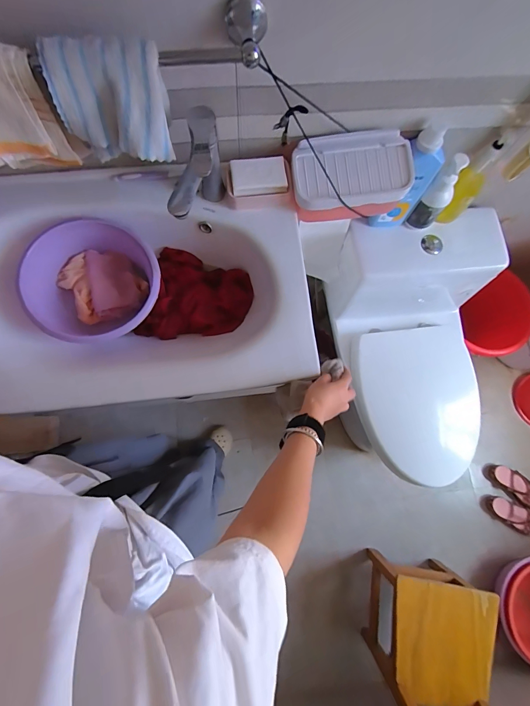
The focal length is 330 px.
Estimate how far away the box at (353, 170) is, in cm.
66.7
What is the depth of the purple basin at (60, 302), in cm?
67.9
